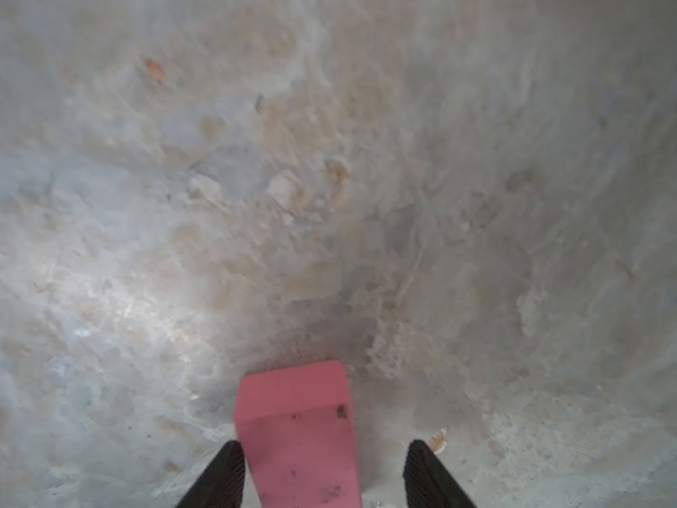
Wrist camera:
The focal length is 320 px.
The pink block @ column 323, row 501 has a depth from the camera of 90 millimetres.
In the eye-in-hand camera, the up/down gap between the gripper's aim and the pink block @ column 323, row 501 is 6 millimetres down.
